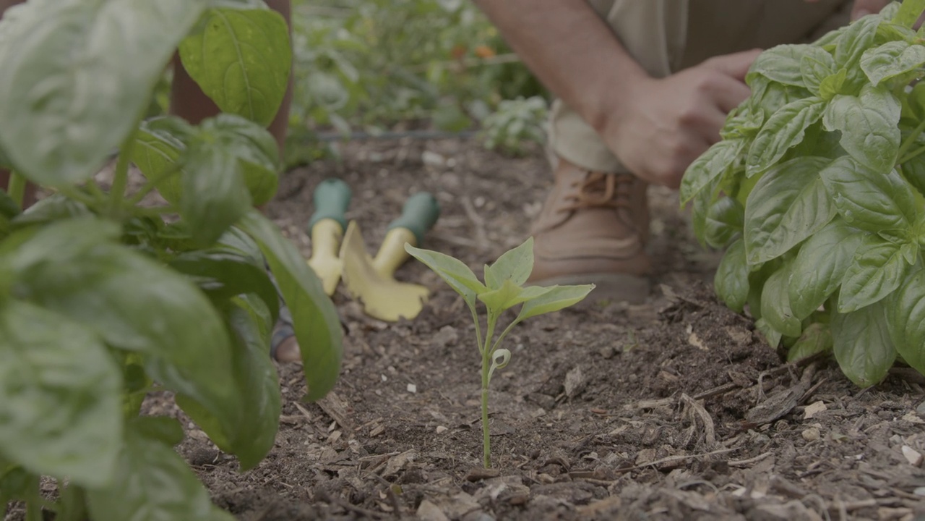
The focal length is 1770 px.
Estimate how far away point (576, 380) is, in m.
1.213
